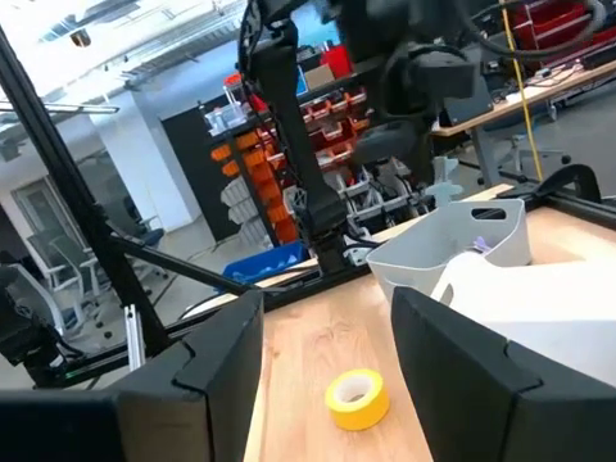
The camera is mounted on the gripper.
does the point at (208, 31) sit further than 10 meters away from the lens
Reply YES or NO.
Answer: NO.
distance from camera to the point at (284, 345)? Answer in meters. Reply in plain English.
Answer: Looks like 0.61 meters.
In terms of depth, which comes first from the camera: the point at (507, 100) or the point at (442, 28)? Reply in plain English.
Answer: Closer: the point at (442, 28)
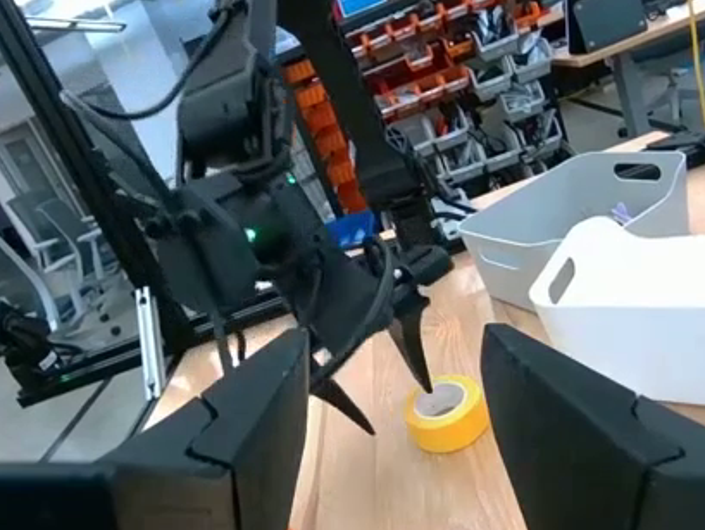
does the point at (607, 116) sit further than 5.8 meters away from the lens
Reply YES or NO.
Answer: NO.
distance from camera to the point at (462, 102)? Answer in meters. Reply in plain English.
Answer: Looks like 2.28 meters.
In terms of depth, which comes first from the camera: the point at (543, 49) or the point at (347, 404)? Reply in plain English.
Answer: Closer: the point at (347, 404)
